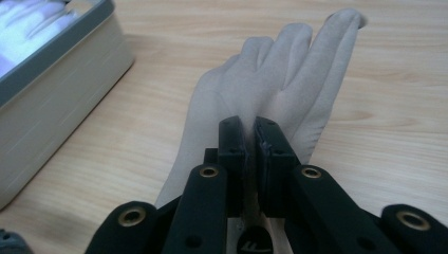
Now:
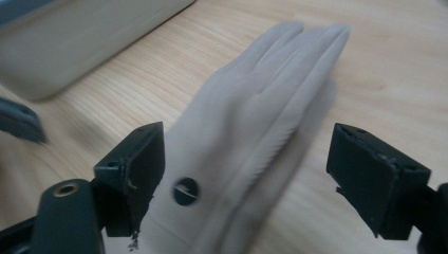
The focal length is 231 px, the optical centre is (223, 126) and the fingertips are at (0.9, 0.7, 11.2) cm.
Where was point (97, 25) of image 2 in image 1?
[44, 118]
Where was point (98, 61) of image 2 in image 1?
[52, 151]
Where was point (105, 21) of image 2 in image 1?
[50, 112]
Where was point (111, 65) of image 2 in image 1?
[66, 150]
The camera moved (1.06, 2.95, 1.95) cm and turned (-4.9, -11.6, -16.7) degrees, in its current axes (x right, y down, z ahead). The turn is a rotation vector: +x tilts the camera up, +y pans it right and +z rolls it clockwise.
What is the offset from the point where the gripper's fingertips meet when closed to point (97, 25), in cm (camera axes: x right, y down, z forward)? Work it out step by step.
Same point in image 1: (44, 118)
Lens distortion: small
Without the rotation = (44, 118) rotated by (4.9, 11.6, 16.7) degrees = (118, 61)
Shift in y = 61 - 25 = 36 px
Pixels from centre = 61 - 126 = -65 px
Depth = (focal length * move down - pixels from centre * move ahead) / shift = (231 * 2.95 - (-65) * 1.95) / 36 = (681.45 - (-126.75)) / 36 = 808.2 / 36 = 22.5 cm
Right of the camera ~ -12.5 cm
Down from the camera ~ -9.9 cm
Offset = (right, down, depth) - fingertips = (-12.5, -9.9, 22.5) - (0.9, 0.7, 11.2) = (-13.4, -10.6, 11.3) cm
If I closed now, would that point be between the fingertips? no
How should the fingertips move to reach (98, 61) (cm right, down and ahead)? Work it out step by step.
Same point in image 1: (52, 151)
Lens distortion: small
Without the rotation = (52, 151) rotated by (4.9, 11.6, 16.7) degrees = (118, 91)
Shift in y = 91 - 61 = 30 px
Pixels from centre = 91 - 126 = -35 px
Depth = (focal length * move down - pixels from centre * move ahead) / shift = (231 * 2.95 - (-35) * 1.95) / 30 = (681.45 - (-68.25)) / 30 = 749.7 / 30 = 25.0 cm
Right of the camera ~ -13.7 cm
Down from the camera ~ -7.1 cm
Offset = (right, down, depth) - fingertips = (-13.7, -7.1, 25.0) - (0.9, 0.7, 11.2) = (-14.6, -7.8, 13.8) cm
If I closed now, would that point be between the fingertips? no
